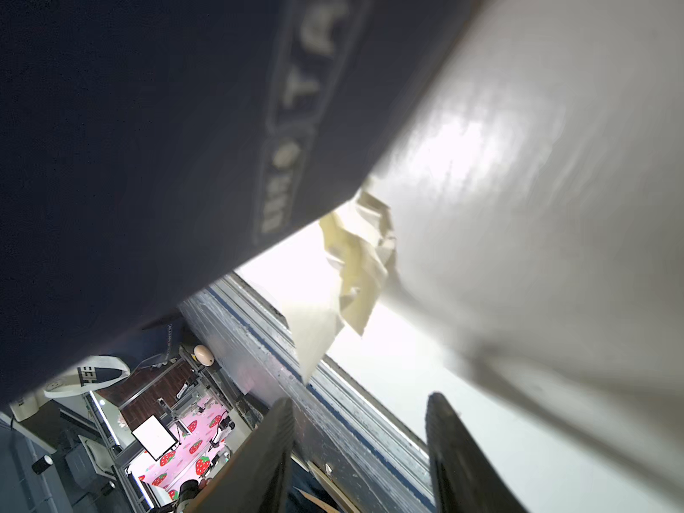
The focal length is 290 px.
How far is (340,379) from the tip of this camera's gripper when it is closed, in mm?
84

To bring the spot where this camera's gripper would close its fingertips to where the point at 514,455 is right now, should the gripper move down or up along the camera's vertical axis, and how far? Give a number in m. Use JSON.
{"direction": "down", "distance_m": 0.018}

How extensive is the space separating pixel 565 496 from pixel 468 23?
136 mm

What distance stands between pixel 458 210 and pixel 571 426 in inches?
2.62

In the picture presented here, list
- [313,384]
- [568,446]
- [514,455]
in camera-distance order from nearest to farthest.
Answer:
[568,446] → [514,455] → [313,384]

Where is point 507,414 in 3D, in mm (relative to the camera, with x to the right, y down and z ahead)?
(55, 48, 93)

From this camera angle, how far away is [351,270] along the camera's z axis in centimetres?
10.1

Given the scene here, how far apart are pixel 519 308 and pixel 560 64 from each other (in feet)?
0.160

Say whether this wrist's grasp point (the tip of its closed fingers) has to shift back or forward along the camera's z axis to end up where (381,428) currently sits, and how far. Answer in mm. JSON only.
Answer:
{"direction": "forward", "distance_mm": 79}

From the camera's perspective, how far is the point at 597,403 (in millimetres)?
69

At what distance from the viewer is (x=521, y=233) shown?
0.059 metres

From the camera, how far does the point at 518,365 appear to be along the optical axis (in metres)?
0.079

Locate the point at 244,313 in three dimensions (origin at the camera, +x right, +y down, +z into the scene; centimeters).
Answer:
(-8.3, 4.6, 25.2)

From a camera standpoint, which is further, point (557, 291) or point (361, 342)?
point (361, 342)

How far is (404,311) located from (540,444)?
5.8 cm

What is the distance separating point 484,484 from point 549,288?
4.3cm

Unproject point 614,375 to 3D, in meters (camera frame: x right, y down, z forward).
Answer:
(0.061, 0.025, 0.062)

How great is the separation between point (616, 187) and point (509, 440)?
3.58 inches

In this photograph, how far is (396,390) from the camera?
138 mm

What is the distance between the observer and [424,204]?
0.071 meters

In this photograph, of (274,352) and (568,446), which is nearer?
(568,446)

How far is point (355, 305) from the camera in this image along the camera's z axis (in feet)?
0.329

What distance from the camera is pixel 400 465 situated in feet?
0.613

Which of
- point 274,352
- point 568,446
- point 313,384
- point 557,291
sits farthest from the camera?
point 274,352

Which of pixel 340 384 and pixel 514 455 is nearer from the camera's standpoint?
pixel 514 455

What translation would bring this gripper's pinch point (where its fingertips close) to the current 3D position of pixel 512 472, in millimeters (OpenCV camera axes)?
(61, 29, 14)

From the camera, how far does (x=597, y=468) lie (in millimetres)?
80
